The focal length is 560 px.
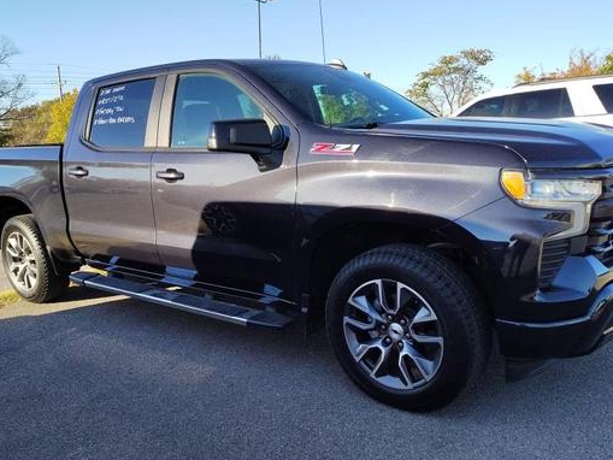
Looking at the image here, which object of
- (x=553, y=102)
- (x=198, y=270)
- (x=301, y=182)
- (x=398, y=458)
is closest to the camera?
(x=398, y=458)

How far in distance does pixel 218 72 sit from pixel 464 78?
42.6 meters

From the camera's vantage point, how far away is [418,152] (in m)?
2.73

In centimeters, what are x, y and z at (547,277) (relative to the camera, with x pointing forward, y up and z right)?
(249, -21, 107)

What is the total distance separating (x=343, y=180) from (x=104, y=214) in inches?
84.6

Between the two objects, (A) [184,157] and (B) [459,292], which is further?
(A) [184,157]

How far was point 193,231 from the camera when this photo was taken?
364 centimetres

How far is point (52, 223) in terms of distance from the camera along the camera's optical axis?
15.1 ft

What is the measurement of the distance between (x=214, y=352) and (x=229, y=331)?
38cm

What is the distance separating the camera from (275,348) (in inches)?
149

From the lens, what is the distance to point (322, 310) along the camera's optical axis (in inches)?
132

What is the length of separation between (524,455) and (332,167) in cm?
164

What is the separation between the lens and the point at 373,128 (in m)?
3.18

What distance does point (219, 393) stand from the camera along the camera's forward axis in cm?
315

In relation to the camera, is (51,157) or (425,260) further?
(51,157)

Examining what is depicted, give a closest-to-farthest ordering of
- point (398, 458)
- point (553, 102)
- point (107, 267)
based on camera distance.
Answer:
1. point (398, 458)
2. point (107, 267)
3. point (553, 102)

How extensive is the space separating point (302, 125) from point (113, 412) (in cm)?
188

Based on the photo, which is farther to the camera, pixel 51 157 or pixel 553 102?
pixel 553 102

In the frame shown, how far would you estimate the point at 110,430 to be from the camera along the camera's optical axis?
2785 mm

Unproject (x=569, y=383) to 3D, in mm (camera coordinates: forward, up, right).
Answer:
(3081, -842, 1438)

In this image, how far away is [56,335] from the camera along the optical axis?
4172mm

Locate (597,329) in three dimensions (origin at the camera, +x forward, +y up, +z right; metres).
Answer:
(2.57, -0.45, 1.33)

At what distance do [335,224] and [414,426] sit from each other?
1.09m
